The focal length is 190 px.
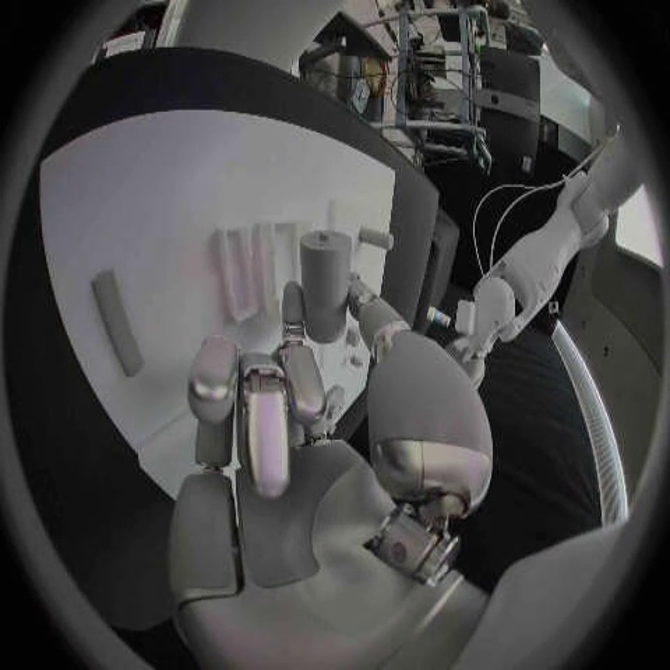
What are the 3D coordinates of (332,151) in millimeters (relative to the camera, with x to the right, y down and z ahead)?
(3, -143, 150)

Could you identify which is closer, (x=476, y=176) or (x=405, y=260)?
(x=405, y=260)

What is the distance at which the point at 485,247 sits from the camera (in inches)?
82.87

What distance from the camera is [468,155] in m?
0.787

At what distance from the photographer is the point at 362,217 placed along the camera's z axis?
0.216m

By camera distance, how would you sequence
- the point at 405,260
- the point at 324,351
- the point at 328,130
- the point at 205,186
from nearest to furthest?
1. the point at 205,186
2. the point at 328,130
3. the point at 324,351
4. the point at 405,260

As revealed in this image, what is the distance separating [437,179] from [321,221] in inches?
129.14

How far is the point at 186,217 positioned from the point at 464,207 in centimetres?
332.2

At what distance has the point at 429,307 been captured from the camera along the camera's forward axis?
99.8cm

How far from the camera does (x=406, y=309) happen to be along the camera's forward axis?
1.798 ft

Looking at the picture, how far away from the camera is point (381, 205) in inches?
9.69

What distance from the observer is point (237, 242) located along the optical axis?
0.118m

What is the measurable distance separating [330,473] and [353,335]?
20.5cm

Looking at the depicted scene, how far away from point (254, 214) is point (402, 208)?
0.983 ft

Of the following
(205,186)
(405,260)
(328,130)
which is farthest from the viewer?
(405,260)

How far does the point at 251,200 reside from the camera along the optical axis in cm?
11.5

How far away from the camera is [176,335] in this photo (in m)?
0.103

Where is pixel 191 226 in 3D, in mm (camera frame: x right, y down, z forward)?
(-87, -54, 91)

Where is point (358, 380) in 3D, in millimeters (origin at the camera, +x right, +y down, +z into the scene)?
(60, 80, 393)

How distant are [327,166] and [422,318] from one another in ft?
3.326

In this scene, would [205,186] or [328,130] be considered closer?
[205,186]

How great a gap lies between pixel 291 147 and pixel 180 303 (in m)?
0.126

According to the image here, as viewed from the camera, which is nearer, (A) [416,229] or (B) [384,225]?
(B) [384,225]
